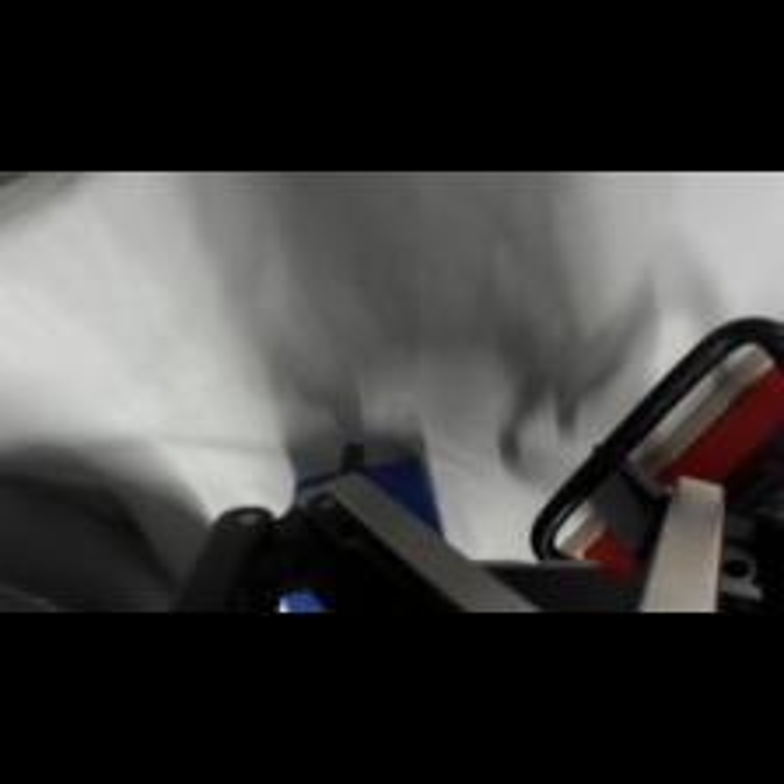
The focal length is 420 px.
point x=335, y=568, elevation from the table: 6.9 centimeters.
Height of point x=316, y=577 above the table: 6.6 centimeters.
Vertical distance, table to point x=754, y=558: 7.3 centimeters.
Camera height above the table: 14.6 centimeters.
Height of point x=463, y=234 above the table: 0.0 centimeters.
